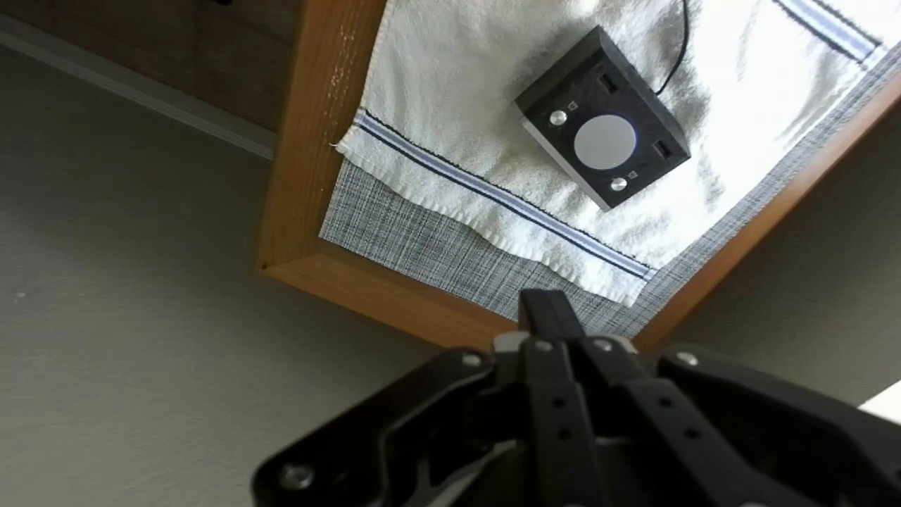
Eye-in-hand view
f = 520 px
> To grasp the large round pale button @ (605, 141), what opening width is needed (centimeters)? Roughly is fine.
4 centimeters.
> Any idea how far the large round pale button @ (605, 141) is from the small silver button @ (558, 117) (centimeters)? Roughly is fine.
4 centimeters.
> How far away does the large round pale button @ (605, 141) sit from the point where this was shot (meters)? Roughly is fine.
0.34 meters.
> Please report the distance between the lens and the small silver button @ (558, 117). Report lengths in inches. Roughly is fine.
13 inches.
